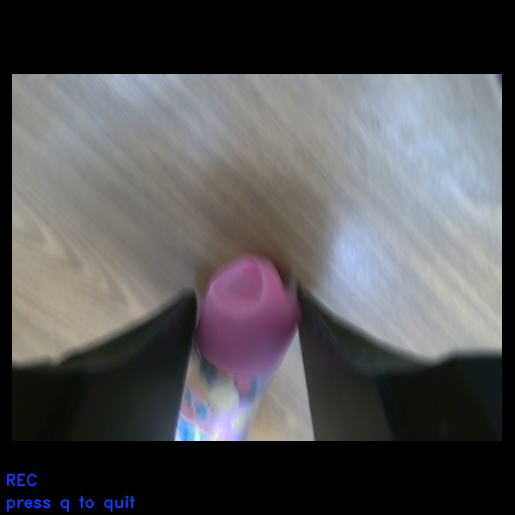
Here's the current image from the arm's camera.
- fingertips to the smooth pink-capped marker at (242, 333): 3 centimetres
